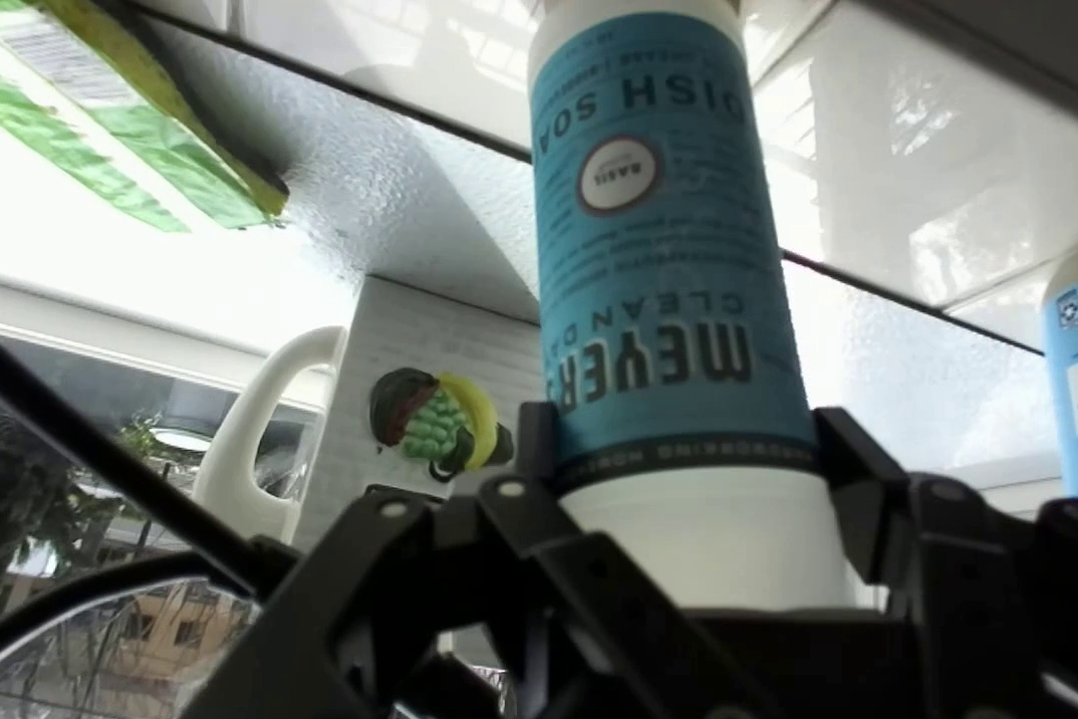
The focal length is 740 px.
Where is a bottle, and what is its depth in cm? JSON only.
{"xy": [691, 478], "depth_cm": 13.8}
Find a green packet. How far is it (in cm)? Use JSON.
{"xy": [43, 61], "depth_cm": 22.8}
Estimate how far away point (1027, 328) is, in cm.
33.8
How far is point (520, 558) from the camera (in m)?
0.102
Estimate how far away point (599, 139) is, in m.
0.171
